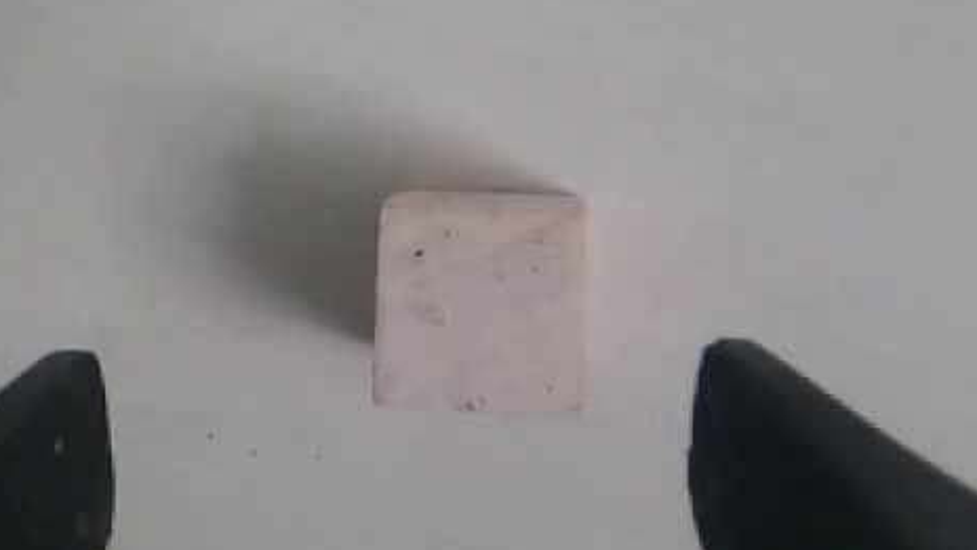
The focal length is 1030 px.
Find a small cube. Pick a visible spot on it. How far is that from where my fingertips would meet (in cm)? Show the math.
Where the fingertips would meet: pixel (401, 426), depth ≈ 12.0 cm
Small cube: pixel (483, 334), depth ≈ 19.5 cm
Ahead = object depth − fingertip depth = 19.5 − 12.0 = 7.5 cm
Right of the fingertips ≈ 1.6 cm
Down from the fingertips ≈ 0.4 cm
Total distance = √(ahead² + right² + down²) = √(7.5² + 1.6² + 0.4²) = 7.7 cm
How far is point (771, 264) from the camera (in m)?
0.224
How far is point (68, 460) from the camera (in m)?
0.105
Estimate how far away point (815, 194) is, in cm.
22.3
